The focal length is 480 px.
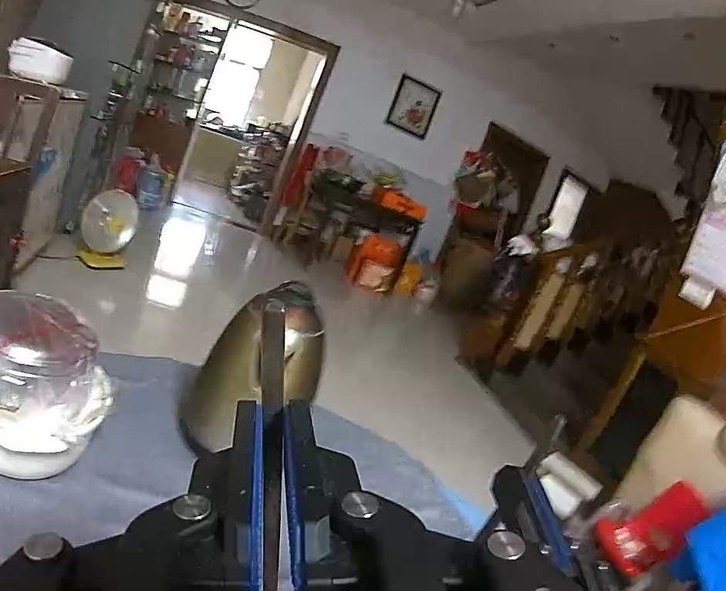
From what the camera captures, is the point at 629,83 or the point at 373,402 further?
the point at 629,83

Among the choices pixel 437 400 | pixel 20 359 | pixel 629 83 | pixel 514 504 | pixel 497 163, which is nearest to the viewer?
pixel 514 504

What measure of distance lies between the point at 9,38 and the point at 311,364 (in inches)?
108.70

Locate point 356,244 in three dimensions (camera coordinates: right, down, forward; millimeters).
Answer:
(-65, -506, 4747)

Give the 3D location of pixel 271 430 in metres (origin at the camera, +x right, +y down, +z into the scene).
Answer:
(-0.022, 0.034, 0.114)

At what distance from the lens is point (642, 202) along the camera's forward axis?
496.3 cm

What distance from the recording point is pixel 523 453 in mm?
2531

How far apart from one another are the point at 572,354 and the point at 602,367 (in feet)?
1.048

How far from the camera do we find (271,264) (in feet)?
12.716

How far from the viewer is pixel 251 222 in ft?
16.019

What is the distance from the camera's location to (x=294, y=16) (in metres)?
4.149

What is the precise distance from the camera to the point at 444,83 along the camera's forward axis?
15.609 feet

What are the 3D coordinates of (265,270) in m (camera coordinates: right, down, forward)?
(-0.762, -0.199, 3.652)

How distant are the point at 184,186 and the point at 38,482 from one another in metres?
4.740

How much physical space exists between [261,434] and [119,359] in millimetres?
676

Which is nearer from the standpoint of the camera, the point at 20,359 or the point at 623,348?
the point at 20,359

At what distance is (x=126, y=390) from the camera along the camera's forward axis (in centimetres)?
61.1

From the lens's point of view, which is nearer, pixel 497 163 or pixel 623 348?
pixel 623 348

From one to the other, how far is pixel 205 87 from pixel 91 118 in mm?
2064

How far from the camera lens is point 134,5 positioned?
223.6 cm

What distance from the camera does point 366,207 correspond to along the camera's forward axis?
175.80 inches

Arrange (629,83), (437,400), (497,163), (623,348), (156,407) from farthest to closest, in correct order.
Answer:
1. (497,163)
2. (629,83)
3. (623,348)
4. (437,400)
5. (156,407)

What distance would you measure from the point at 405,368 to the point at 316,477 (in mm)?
2925
